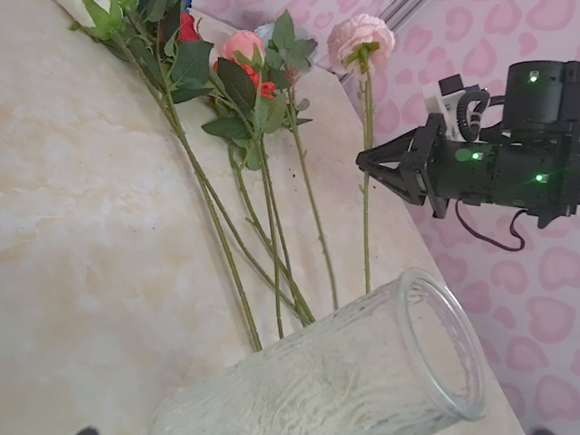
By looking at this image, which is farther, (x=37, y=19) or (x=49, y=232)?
(x=37, y=19)

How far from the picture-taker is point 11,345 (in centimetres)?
26.7

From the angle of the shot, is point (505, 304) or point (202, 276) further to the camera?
point (505, 304)

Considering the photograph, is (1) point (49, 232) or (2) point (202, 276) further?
(2) point (202, 276)

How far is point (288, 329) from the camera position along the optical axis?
42.9cm

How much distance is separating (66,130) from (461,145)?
1.177ft

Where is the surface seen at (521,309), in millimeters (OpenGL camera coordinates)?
(393, -145, -735)

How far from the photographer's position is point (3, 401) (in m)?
0.25

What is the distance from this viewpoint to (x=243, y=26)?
0.74 m

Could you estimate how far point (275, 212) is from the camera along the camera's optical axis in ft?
1.67

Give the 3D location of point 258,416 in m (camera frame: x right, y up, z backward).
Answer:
(-0.016, -0.096, -0.233)

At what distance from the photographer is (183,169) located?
17.39 inches

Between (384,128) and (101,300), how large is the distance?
69.7cm

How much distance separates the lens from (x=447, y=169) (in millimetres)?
435

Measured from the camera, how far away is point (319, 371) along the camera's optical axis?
21.3cm

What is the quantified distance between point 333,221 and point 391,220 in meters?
0.17

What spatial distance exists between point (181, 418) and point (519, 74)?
0.38m

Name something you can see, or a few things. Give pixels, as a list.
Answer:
- pale pink flower (360, 39)
